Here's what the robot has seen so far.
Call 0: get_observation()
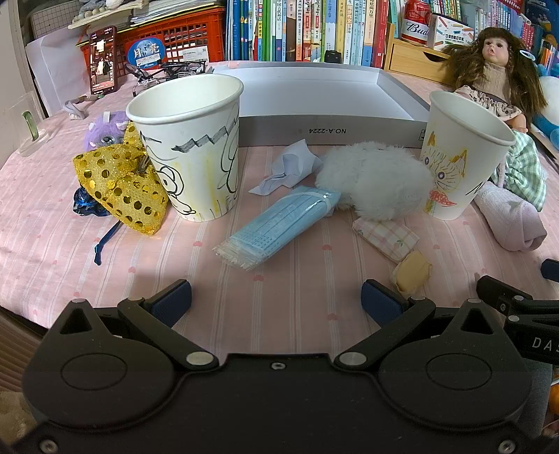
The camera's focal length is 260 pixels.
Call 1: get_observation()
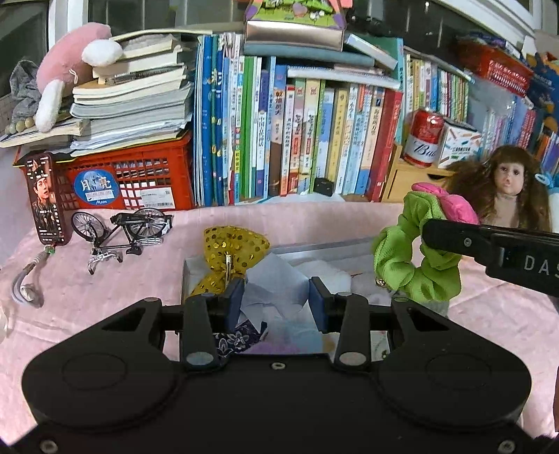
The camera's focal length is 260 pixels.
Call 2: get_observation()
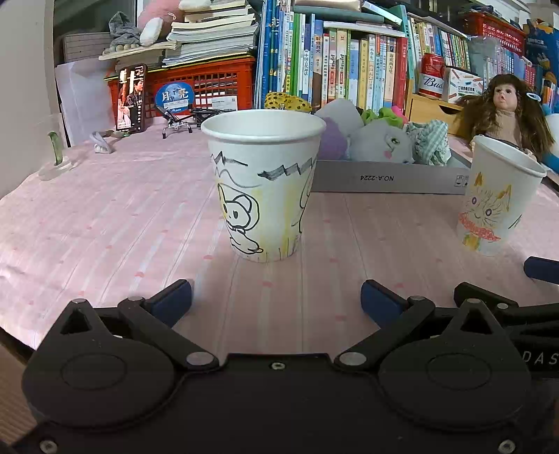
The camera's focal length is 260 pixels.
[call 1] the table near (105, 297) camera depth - 28.7 centimeters
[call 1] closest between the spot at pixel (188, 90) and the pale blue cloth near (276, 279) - the pale blue cloth near (276, 279)
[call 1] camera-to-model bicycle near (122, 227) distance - 37.6 centimeters
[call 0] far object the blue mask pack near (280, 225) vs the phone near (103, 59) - the phone
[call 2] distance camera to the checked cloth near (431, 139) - 27.7 centimeters
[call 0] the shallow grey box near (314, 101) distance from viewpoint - 32.9 centimeters
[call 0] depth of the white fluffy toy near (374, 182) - 16.1 centimeters
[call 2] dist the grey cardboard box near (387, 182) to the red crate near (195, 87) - 49.2 centimeters
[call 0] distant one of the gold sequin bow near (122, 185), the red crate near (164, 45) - the red crate
